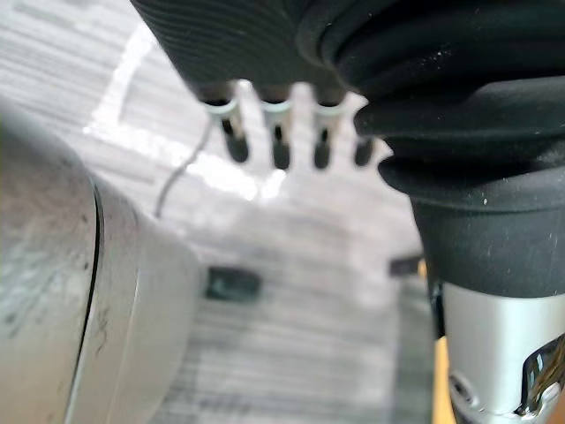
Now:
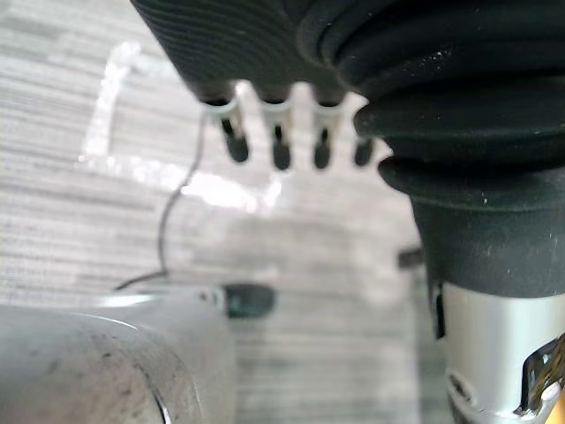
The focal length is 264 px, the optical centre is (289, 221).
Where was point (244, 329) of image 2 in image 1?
[226, 312]
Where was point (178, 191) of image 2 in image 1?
[181, 168]
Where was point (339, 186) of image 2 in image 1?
[340, 187]
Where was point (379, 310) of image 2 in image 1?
[364, 314]
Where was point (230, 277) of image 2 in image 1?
[221, 260]
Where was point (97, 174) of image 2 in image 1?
[104, 141]
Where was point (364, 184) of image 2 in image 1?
[363, 185]
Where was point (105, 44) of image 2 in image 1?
[132, 18]
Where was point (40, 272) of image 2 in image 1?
hidden
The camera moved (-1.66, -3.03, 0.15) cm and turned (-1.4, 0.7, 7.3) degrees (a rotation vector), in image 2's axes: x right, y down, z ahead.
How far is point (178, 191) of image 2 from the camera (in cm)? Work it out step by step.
Same point in image 1: (181, 168)
Lens distortion: small
Corrected for the turn = (181, 168) rotated by (1.4, -0.7, -7.3) degrees = (170, 176)
Parallax in y = 176 - 191 = -15 px
Pixels from centre = 176 - 221 = -45 px
Depth = (focal length · move down - pixels from centre · move ahead) / parallax = (264 · (-3.03) - (-45) · 0.15) / (-15) = (-799.92 - (-6.75)) / (-15) = -793.17 / (-15) = 52.9 cm
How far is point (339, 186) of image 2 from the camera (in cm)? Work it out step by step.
Same point in image 1: (340, 187)
Lens distortion: small
Corrected for the turn = (340, 187) rotated by (1.4, -0.7, -7.3) degrees = (332, 174)
Parallax in y = 174 - 186 = -12 px
Pixels from centre = 174 - 221 = -47 px
Depth = (focal length · move down - pixels from centre · move ahead) / parallax = (264 · (-3.03) - (-47) · 0.15) / (-12) = (-799.92 - (-7.05)) / (-12) = -792.87 / (-12) = 66.1 cm
